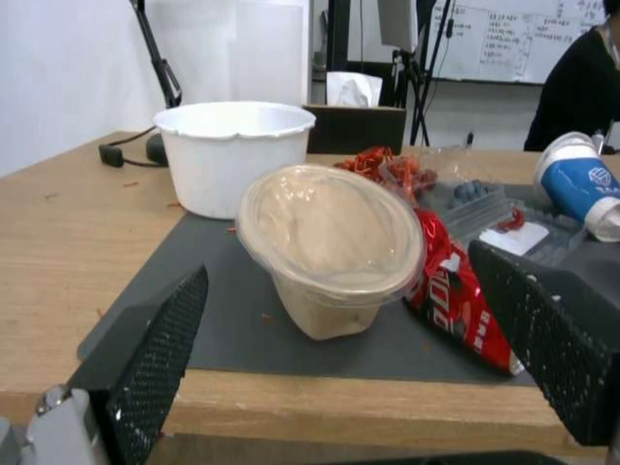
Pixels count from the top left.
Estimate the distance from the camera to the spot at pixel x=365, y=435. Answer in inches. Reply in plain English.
Looking through the camera, the spot at pixel x=365, y=435 is about 7.8 in away.
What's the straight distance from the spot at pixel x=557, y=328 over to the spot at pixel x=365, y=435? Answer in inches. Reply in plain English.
As the crow flies, the spot at pixel x=557, y=328 to the spot at pixel x=365, y=435 is 5.8 in.
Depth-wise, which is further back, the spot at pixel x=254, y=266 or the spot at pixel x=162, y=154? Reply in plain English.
From the camera's viewpoint, the farther of the spot at pixel x=254, y=266 and the spot at pixel x=162, y=154 is the spot at pixel x=162, y=154.
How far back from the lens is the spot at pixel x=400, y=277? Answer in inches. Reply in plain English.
From the viewpoint of this photo, the spot at pixel x=400, y=277 is 7.8 in away.
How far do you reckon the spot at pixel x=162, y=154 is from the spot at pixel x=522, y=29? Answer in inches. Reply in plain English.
From the spot at pixel x=162, y=154 to the spot at pixel x=522, y=29 it is 108.1 in.
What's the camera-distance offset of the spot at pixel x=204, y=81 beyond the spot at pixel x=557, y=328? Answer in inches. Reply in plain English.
Compared with the spot at pixel x=557, y=328, the spot at pixel x=204, y=81 is farther from the lens by 26.9 in.
